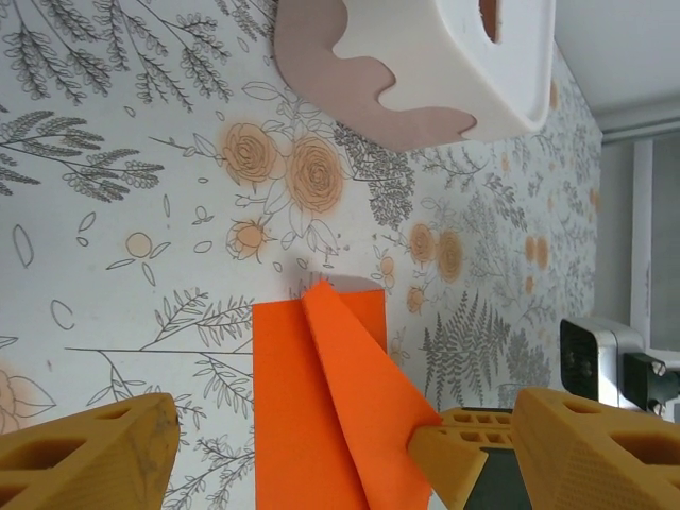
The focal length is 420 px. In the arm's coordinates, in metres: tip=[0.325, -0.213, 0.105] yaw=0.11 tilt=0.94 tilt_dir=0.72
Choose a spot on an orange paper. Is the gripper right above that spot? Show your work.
Orange paper: pixel (338, 411)
Where the gripper would land: (158, 357)
Error right in the image ~ 0.087 m
Error up in the image ~ -0.040 m
Image right, in the arm's axes = (cos(yaw), sin(yaw)) = (cos(0.11), sin(0.11)) = (0.994, 0.110)
Image up, in the arm's axes = (-sin(yaw), cos(yaw)) = (-0.110, 0.994)
Move = error right * image right + error up * image up = 0.087 * (0.994, 0.110) + (-0.040) * (-0.110, 0.994) = (0.091, -0.030) m
Goal = tip + move = (0.325, -0.213) + (0.091, -0.030) = (0.416, -0.243) m
Distance to move = sqrt(0.091**2 + (-0.030)**2) = 0.096 m
Lined up (within 0.02 m)? 0.096 >= 0.02, so no
